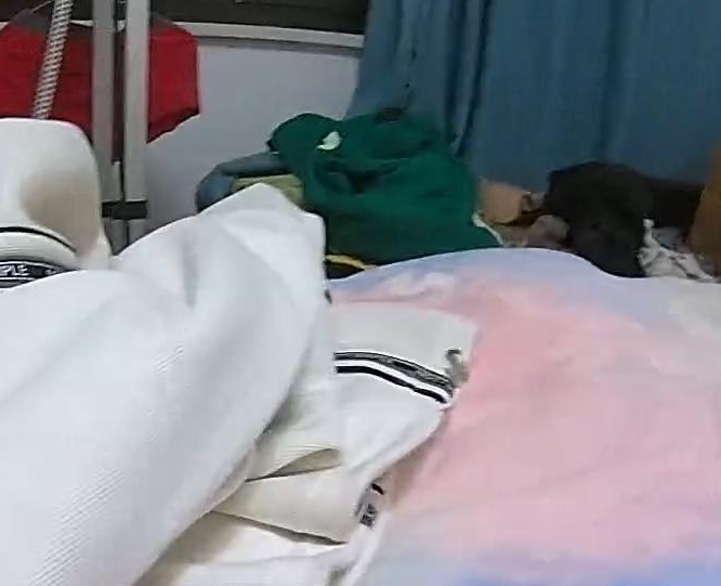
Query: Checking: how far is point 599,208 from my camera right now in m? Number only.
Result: 1.56
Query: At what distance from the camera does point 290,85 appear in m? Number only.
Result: 1.81
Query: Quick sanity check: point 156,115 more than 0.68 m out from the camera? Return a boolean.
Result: true
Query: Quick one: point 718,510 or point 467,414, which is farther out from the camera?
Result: point 467,414
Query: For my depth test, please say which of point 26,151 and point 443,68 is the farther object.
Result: point 443,68
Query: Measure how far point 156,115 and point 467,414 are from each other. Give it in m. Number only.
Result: 1.08
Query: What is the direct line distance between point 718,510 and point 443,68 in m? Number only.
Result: 1.54
